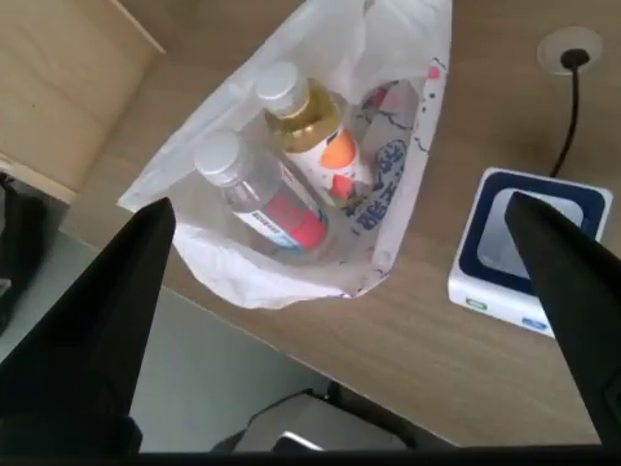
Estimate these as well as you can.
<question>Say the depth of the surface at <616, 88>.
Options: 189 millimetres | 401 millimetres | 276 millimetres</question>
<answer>401 millimetres</answer>
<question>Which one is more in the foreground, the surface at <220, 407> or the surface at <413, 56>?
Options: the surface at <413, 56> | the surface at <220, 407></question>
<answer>the surface at <413, 56></answer>
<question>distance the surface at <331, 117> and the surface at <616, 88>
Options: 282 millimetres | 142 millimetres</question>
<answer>282 millimetres</answer>
